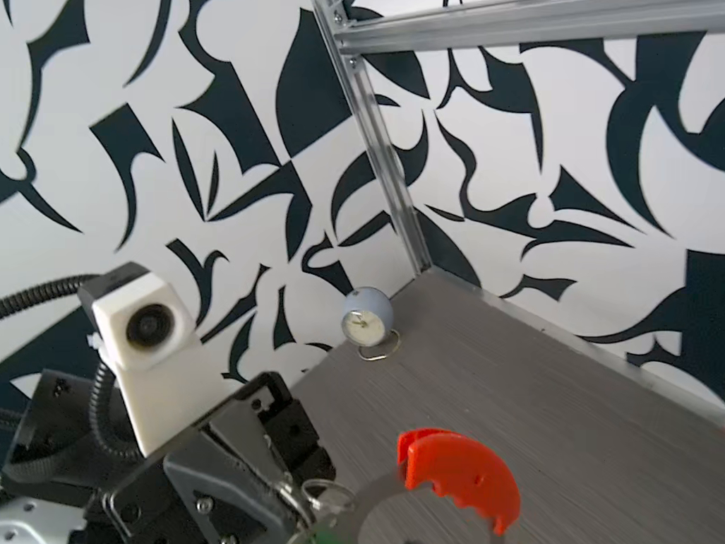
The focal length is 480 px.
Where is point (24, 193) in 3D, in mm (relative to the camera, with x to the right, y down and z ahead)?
(-417, -90, 591)

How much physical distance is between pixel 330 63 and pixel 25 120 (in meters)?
0.418

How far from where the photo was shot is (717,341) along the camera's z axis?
1.630ft

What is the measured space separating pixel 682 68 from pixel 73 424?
0.497m

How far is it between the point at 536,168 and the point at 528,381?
262 mm

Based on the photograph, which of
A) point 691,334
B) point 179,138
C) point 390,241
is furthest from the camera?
point 390,241

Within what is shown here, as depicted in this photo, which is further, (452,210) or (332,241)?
(332,241)

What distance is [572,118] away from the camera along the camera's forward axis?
500 millimetres

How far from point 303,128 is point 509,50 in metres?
0.353

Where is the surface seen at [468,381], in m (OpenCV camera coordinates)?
(0.151, 0.149, 0.674)

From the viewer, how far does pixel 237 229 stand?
0.750m

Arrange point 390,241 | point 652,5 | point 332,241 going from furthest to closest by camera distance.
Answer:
point 390,241
point 332,241
point 652,5

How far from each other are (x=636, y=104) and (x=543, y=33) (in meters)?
0.104

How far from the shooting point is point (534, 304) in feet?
2.408

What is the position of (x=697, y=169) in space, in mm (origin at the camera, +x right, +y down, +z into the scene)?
(296, -83, 422)

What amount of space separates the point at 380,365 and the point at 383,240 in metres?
0.248

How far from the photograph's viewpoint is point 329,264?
0.860 m

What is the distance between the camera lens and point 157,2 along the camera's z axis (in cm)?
61.4

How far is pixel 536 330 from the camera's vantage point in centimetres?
69.3

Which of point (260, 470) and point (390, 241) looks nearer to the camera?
point (260, 470)

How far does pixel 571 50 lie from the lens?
1.501 feet

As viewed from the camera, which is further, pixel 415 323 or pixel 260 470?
pixel 415 323

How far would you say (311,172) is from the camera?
31.19 inches
